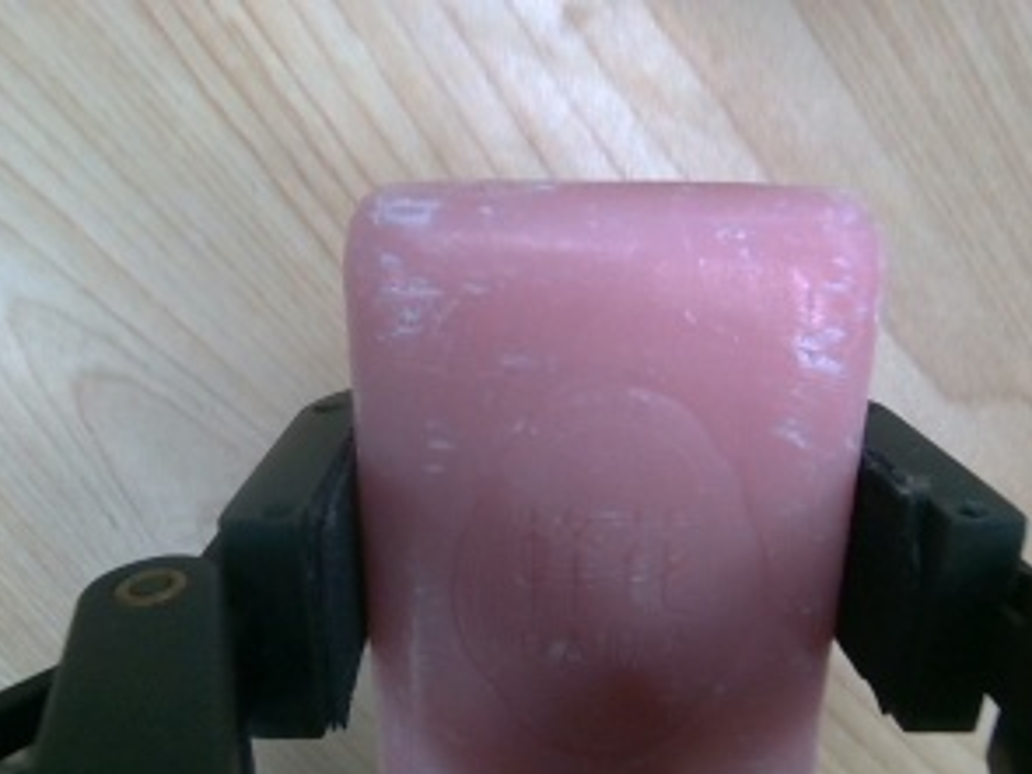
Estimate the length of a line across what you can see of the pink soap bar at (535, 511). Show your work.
Physical span ≈ 5.0 cm
Edges: (365, 511), (848, 511)
Apparent span = 848 − 365 = 483 px
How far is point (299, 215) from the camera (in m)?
0.123
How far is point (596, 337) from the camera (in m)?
0.070
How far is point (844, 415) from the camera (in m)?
0.075
